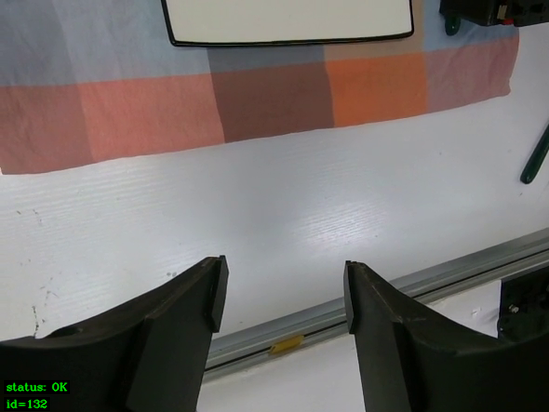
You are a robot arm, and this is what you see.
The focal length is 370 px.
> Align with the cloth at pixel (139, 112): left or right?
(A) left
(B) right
A
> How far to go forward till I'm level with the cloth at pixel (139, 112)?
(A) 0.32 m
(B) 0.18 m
B
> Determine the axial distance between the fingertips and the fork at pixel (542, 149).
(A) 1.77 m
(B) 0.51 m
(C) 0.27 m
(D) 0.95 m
C
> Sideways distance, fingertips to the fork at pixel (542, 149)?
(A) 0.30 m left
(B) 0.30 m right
B
